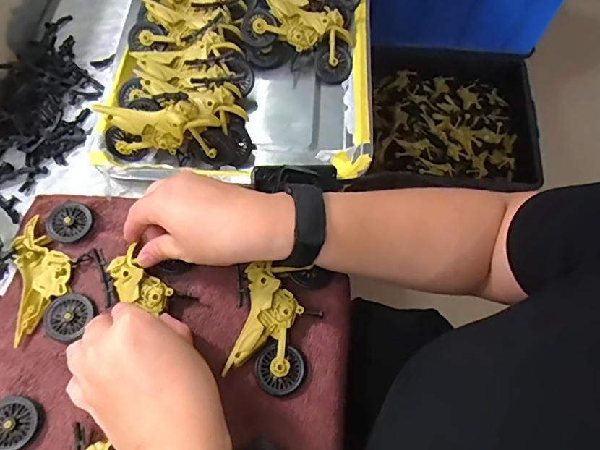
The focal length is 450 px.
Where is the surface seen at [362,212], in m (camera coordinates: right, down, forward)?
(0.047, -0.010, 0.337)

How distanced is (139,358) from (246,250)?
9.4cm

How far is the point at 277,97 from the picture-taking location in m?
0.467

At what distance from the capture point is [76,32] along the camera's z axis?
505 mm

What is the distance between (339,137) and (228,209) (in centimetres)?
17.6

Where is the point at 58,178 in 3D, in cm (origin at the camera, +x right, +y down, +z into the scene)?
(-23.0, -4.4, 42.7)

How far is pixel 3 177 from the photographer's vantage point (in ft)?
1.375

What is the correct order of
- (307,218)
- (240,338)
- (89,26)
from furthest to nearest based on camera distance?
(89,26), (240,338), (307,218)

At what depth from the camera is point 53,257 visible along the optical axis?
1.235 ft

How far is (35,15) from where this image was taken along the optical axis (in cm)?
49.8

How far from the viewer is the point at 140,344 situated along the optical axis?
0.859ft

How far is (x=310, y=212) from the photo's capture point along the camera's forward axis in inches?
12.14

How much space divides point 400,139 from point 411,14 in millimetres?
304

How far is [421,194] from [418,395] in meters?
0.152

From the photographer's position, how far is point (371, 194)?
35.1 cm

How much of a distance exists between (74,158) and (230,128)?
0.156 meters

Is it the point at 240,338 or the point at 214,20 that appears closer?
the point at 240,338

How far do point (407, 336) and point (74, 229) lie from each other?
363 millimetres

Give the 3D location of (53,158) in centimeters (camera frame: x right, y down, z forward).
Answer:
(-23.7, -6.3, 43.0)

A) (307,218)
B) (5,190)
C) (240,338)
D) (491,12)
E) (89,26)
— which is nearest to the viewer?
(307,218)

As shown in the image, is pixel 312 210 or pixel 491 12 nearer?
pixel 312 210

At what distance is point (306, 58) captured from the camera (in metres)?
0.495
